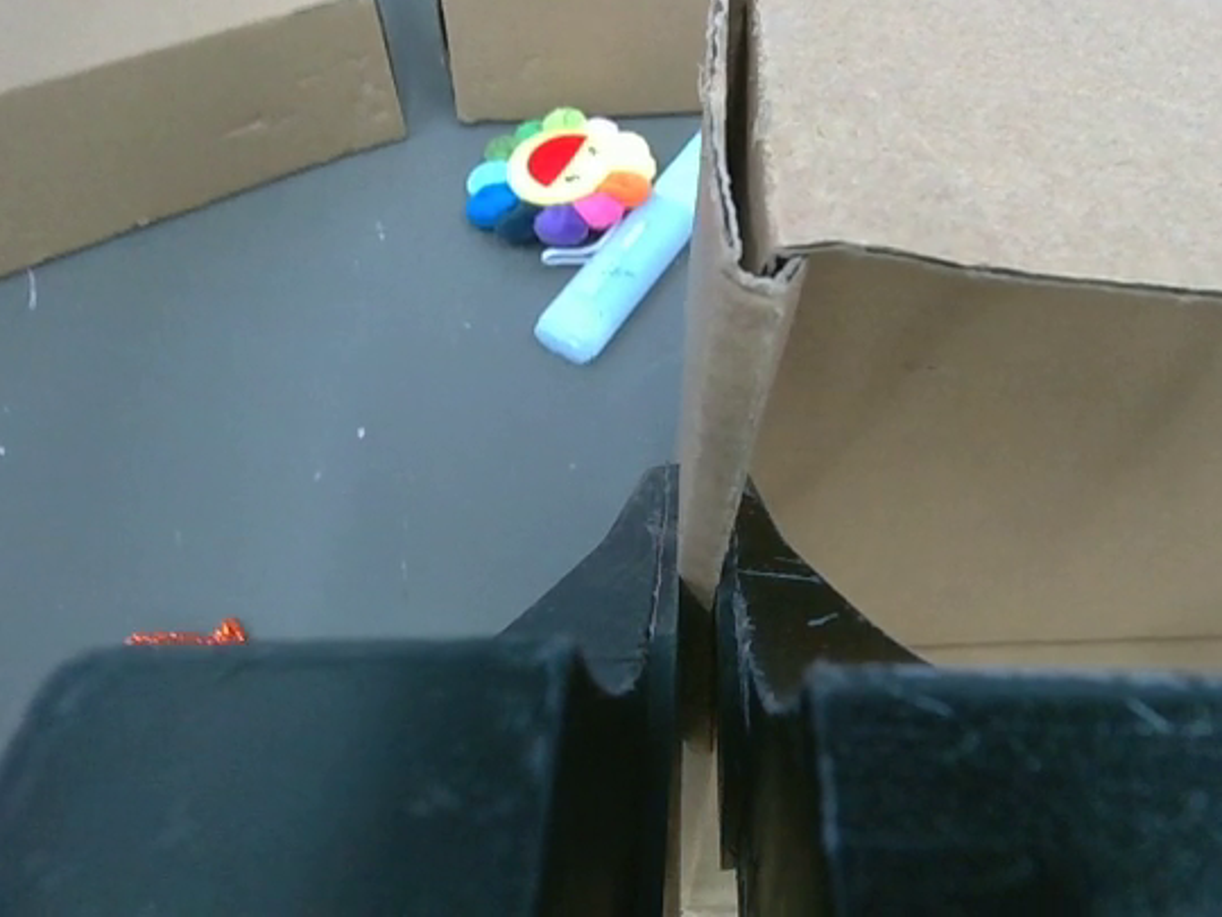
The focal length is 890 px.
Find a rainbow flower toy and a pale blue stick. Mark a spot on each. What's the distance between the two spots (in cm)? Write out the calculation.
Rainbow flower toy: at (555, 182), depth ≈ 32.2 cm
Pale blue stick: at (641, 247), depth ≈ 31.2 cm
Offset in the image plane ≈ 4.1 cm
Depth offset = 32.2 − 31.2 = 1.0 cm
Straight-line distance = √(offset in the image plane² + depth offset²) = √(4.1² + 1.0²) = 4.2 cm
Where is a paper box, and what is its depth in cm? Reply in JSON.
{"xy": [173, 46], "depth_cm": 28.2}
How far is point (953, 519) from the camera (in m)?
0.19
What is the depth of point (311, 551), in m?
0.26
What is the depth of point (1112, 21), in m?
0.10
